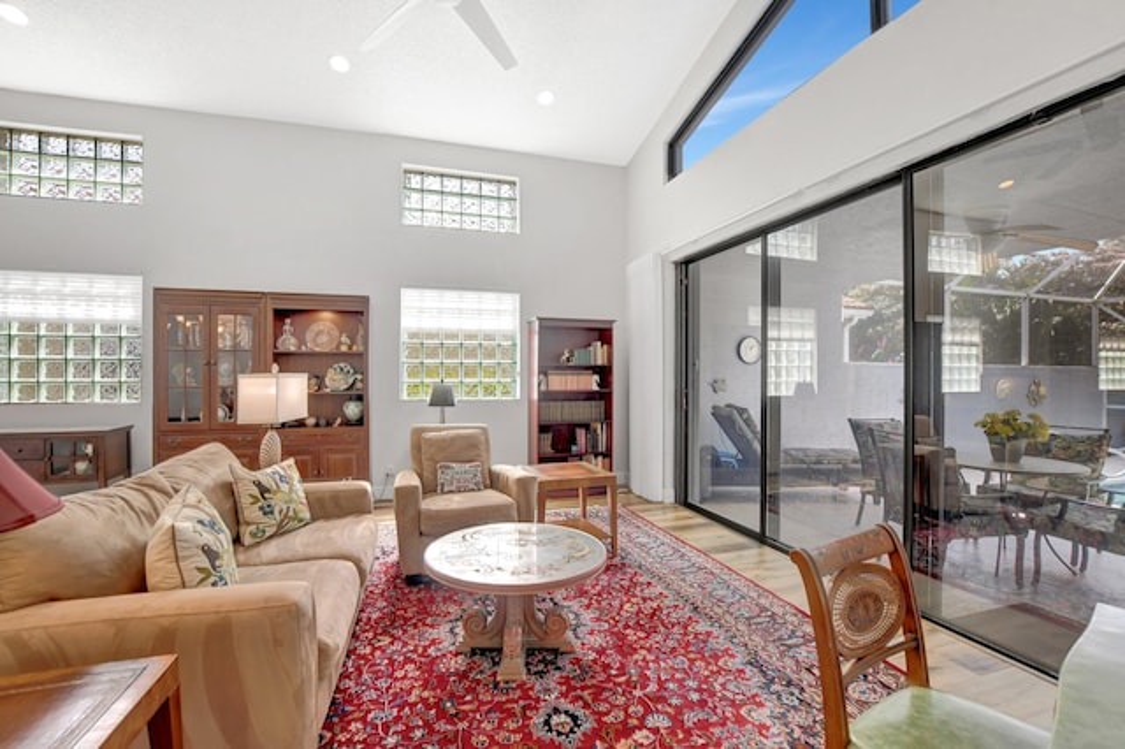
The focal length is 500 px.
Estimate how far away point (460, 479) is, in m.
3.604
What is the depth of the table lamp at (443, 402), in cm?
456.6
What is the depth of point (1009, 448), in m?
2.293
